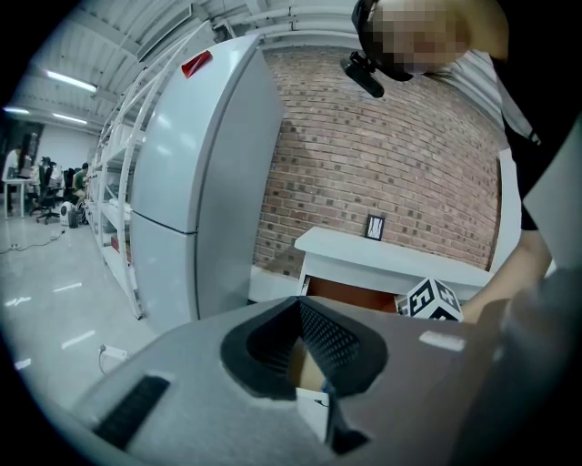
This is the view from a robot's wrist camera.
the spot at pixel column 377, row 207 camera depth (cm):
78.4
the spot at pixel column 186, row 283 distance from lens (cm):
37.9
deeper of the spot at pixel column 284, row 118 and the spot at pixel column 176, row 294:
spot at pixel column 284, row 118
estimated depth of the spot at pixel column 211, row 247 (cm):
48.4
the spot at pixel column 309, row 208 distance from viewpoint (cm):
86.9
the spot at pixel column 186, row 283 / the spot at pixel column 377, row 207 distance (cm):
103.6
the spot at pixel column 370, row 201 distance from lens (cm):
79.0
